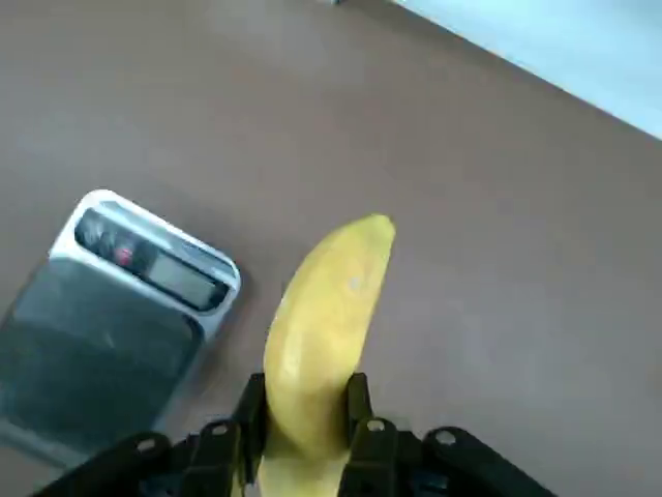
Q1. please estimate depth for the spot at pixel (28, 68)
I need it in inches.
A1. 14.1 in.

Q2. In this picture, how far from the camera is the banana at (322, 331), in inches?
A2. 5.4 in.

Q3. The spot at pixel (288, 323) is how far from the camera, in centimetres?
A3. 13.8 cm.

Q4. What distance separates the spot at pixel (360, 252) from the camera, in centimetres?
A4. 15.5 cm.

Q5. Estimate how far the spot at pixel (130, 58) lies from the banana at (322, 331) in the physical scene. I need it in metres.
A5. 0.354 m.

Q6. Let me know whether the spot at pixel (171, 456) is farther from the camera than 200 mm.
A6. No.

